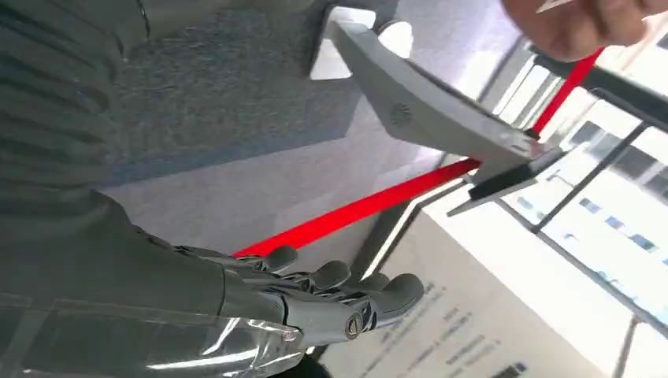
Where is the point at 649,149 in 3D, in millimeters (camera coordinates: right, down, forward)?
(2693, -363, 2887)

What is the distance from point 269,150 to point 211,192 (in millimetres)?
370

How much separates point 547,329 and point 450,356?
1007 millimetres

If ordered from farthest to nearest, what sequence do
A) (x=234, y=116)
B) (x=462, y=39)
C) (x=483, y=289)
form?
(x=483, y=289), (x=462, y=39), (x=234, y=116)

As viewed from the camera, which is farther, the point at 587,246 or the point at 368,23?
the point at 587,246

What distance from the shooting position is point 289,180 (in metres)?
2.167

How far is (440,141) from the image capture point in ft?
4.066

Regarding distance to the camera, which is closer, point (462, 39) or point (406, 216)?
point (462, 39)

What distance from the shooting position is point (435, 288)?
3389 millimetres

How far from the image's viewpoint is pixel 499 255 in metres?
3.150

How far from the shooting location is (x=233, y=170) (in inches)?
69.47

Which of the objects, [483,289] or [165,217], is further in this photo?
[483,289]

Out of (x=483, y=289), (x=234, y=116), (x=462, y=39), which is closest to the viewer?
(x=234, y=116)

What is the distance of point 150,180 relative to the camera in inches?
57.50

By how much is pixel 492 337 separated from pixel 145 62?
130.42 inches

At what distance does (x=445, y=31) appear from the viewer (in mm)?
2193

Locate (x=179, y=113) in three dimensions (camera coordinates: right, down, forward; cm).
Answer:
(-61.2, -30.8, 134.4)

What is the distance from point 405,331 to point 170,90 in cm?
342.1

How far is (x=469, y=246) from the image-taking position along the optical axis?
3.132 meters

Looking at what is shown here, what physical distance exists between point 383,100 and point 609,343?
2.932m

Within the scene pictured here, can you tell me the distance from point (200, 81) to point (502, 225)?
10.609 feet

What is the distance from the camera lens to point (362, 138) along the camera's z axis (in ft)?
7.869

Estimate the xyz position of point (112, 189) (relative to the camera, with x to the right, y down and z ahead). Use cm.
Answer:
(-89.8, -0.9, 136.5)
